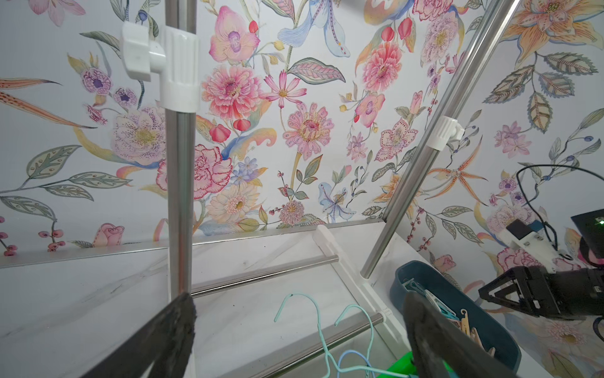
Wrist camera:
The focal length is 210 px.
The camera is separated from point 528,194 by 23 inches.
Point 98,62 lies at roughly 13 inches from the camera.
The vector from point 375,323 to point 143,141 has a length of 23 inches.
